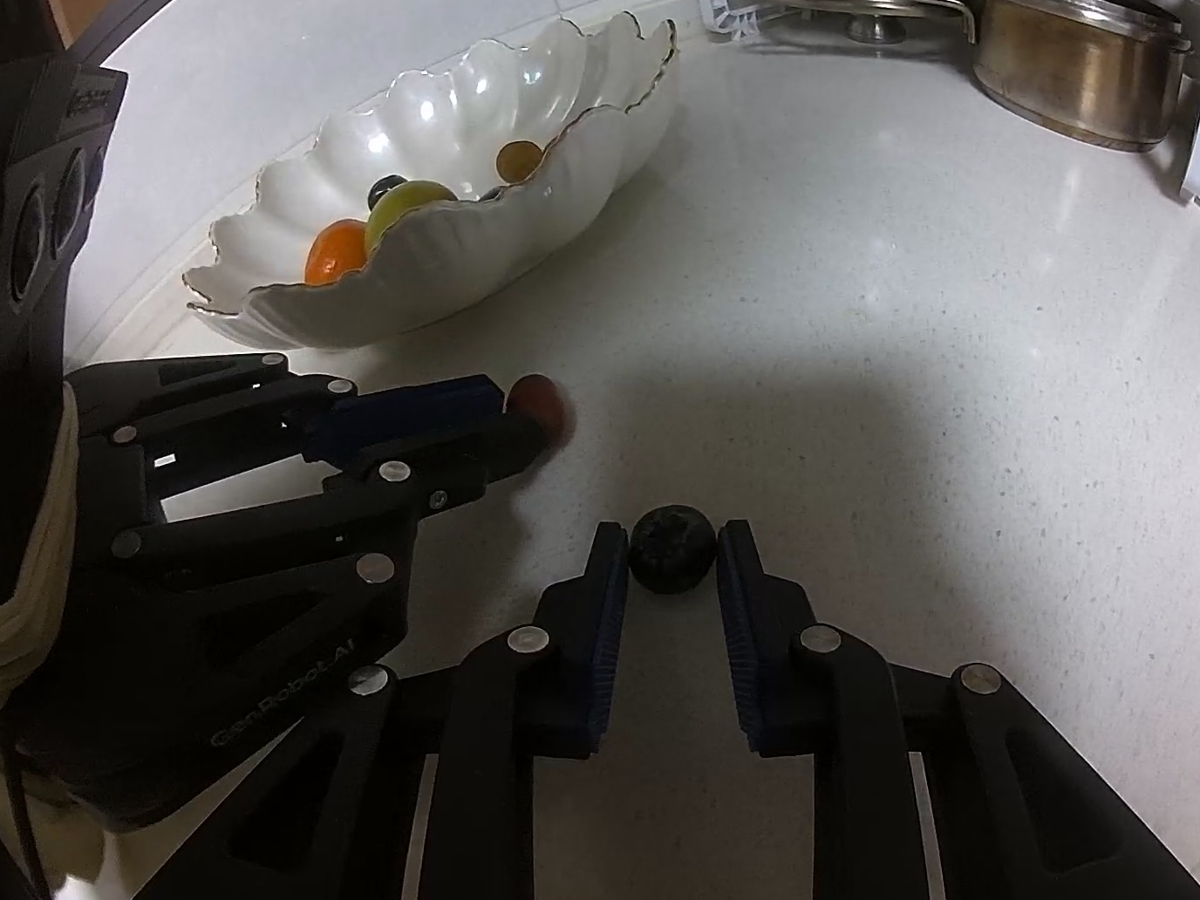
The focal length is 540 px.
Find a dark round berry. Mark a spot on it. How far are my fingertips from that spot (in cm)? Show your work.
Where the fingertips would meet: at (676, 540), depth ≈ 12.9 cm
Dark round berry: at (673, 561), depth ≈ 11.9 cm
Ahead = object depth - fingertip depth = 11.9 - 12.9 = -1.0 cm
Right of the fingertips ≈ -0.1 cm
Down from the fingertips ≈ 0.2 cm
Total distance = √(ahead² + right² + down²) = √((-1.0)² + (-0.1)² + 0.2²) = 1.0 cm
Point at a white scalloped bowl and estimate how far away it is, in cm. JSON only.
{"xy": [455, 290], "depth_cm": 17.4}
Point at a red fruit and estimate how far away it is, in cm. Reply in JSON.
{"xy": [544, 399], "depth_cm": 15.9}
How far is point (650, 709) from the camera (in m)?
0.110
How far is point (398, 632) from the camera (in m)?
0.078
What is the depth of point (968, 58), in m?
0.327
